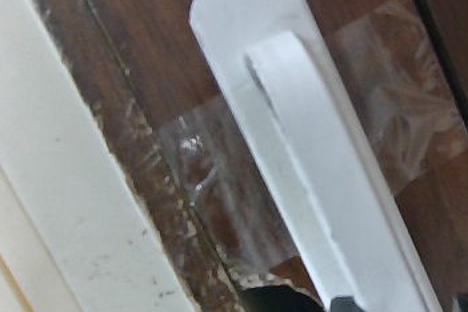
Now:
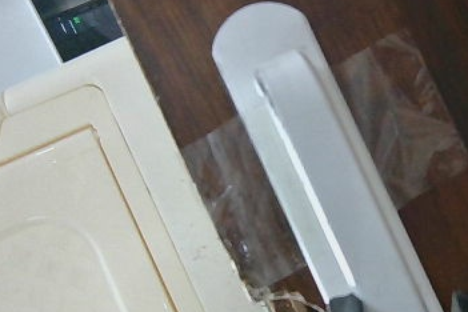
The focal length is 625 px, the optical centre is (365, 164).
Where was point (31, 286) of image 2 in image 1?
out of view
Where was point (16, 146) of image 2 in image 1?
out of view
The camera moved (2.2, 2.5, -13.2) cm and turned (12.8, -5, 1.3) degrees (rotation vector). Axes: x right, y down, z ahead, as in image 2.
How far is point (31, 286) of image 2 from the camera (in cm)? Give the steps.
In image 1: out of view, so can't triangulate
Depth ≈ 28.9 cm
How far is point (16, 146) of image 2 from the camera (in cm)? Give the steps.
In image 1: out of view, so can't triangulate
Depth ≈ 29.3 cm
